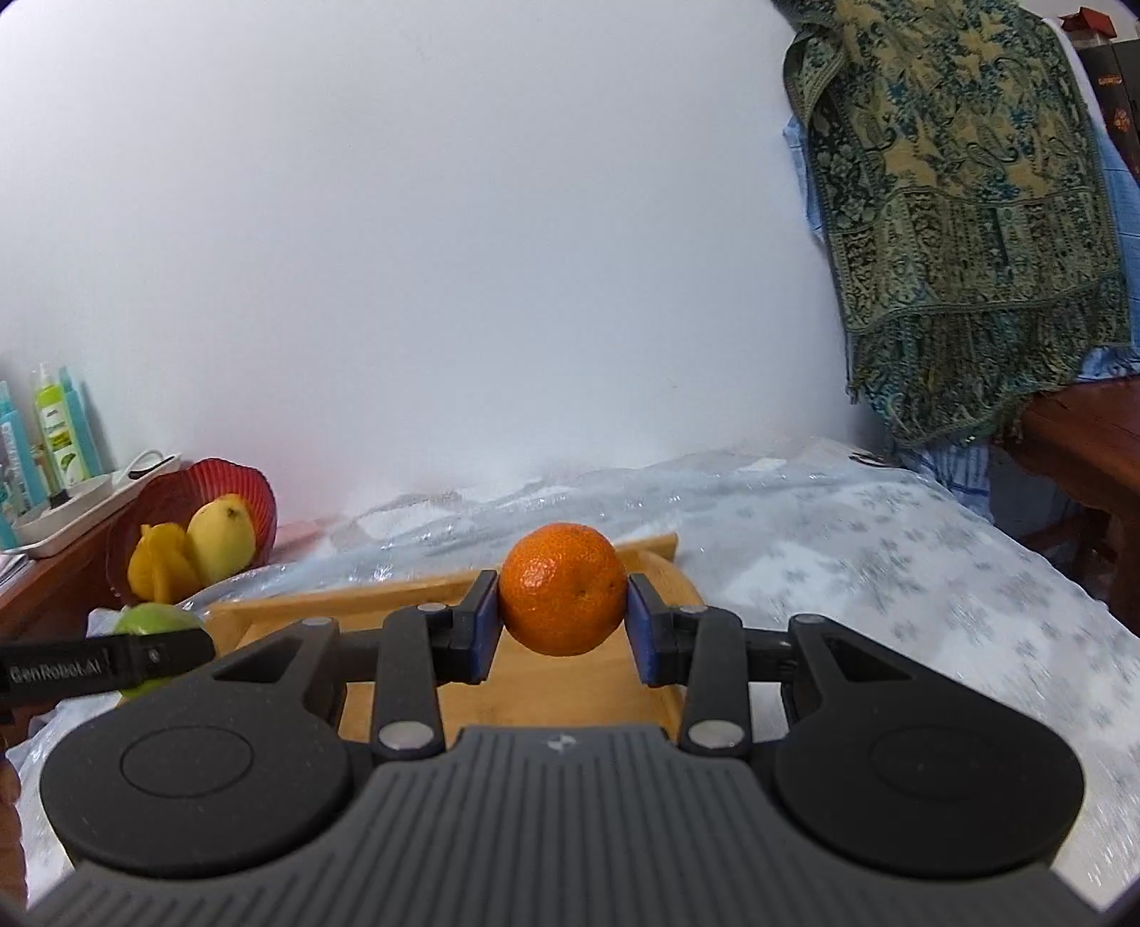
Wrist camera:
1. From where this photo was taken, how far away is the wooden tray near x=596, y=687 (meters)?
0.255 m.
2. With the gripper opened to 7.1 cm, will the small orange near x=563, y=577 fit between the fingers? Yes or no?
Yes.
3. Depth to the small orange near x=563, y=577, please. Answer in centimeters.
12.8 cm.
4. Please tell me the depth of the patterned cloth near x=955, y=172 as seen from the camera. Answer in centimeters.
44.1 cm.
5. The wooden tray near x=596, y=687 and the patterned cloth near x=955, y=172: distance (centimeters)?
67.2 cm.
